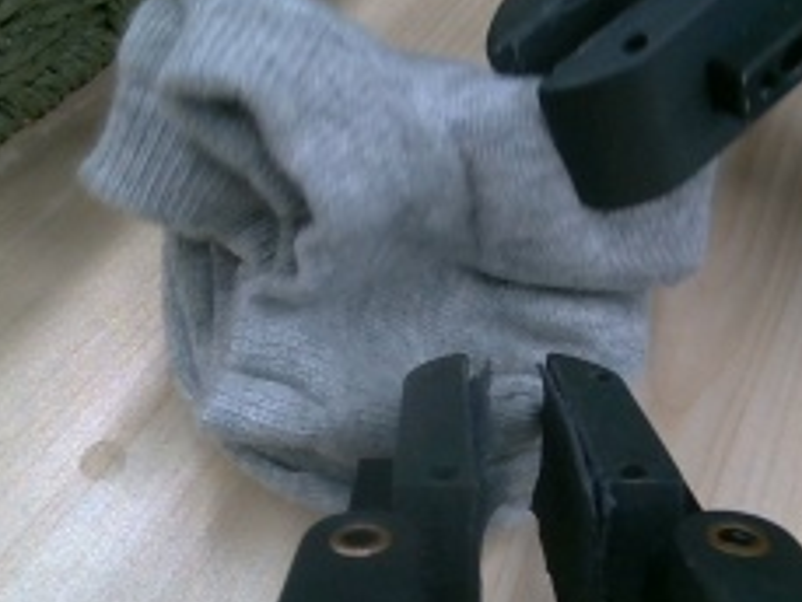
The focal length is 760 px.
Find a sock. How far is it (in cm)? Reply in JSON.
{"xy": [393, 215], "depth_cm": 9.2}
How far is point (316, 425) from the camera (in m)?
0.088
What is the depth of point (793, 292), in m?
0.175
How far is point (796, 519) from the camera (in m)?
0.142
